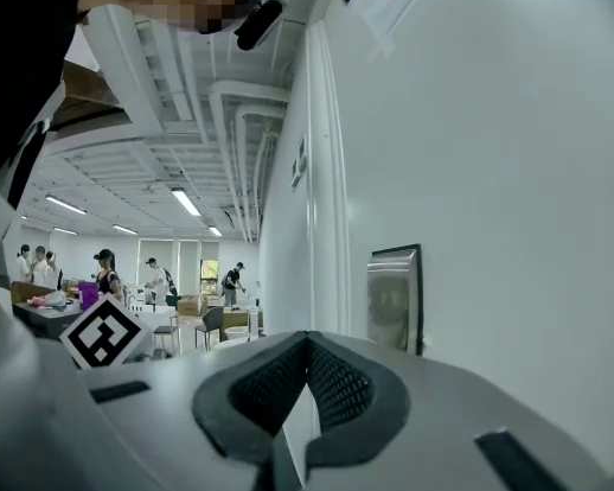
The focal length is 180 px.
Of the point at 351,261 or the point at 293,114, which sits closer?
the point at 351,261

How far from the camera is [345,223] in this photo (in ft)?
0.898

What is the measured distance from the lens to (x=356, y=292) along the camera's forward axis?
0.242 meters

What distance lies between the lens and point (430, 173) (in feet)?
0.434

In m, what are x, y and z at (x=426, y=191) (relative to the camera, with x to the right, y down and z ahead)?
(0.106, -0.048, 0.138)

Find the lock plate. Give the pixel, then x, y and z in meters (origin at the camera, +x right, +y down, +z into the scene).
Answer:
[392,300], at (0.084, 0.054, 0.160)

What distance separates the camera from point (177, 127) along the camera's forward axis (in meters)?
1.254

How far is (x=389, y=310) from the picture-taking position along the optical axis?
0.537ft

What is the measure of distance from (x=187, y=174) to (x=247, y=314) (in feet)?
7.951

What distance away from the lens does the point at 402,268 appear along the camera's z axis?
153mm

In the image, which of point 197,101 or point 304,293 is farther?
point 197,101

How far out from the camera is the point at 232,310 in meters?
3.211

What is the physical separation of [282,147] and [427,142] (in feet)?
3.659

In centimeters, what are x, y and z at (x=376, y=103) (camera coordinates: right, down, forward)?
(9.3, -19.1, 19.4)

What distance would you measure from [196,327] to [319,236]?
130.96 inches

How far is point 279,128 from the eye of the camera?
4.107 feet

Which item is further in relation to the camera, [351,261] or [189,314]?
[189,314]

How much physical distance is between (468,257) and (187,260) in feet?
15.747
